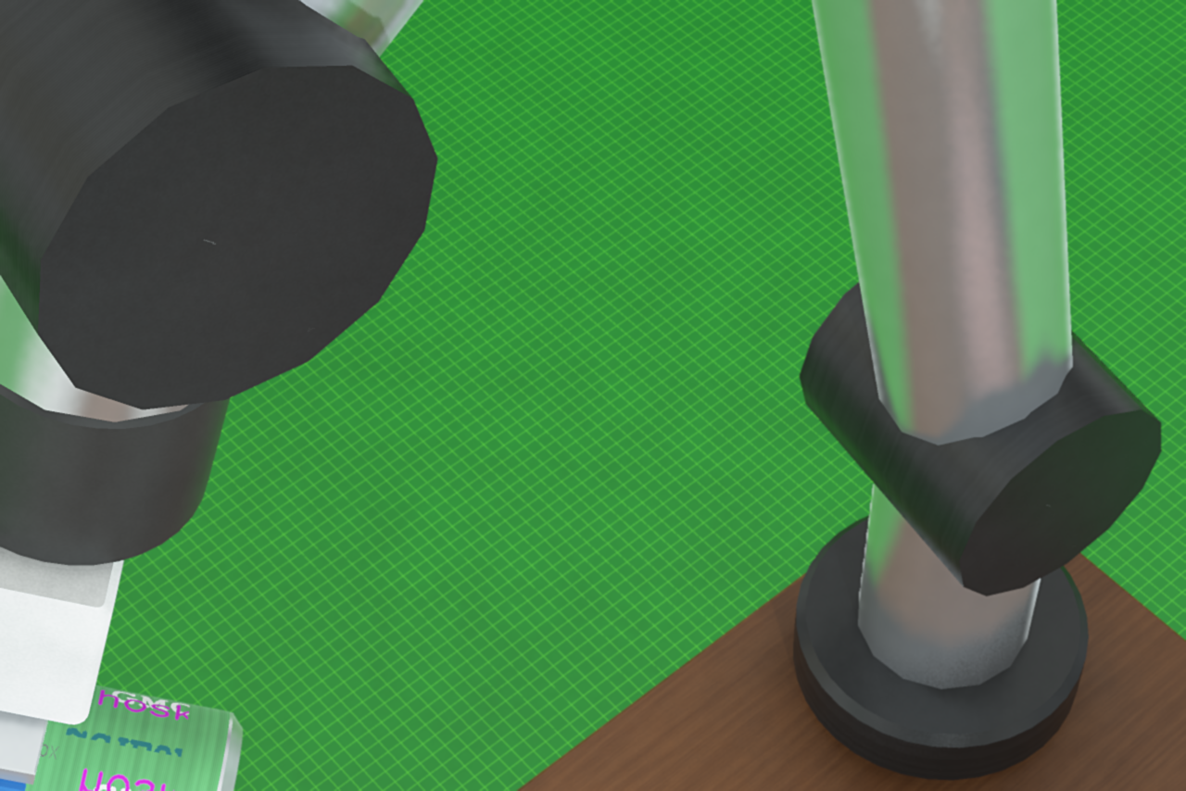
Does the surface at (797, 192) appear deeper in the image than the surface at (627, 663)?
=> Yep.
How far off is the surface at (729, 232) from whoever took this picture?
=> 2.26 meters.
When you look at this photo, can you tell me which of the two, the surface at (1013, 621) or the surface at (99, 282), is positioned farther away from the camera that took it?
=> The surface at (1013, 621).
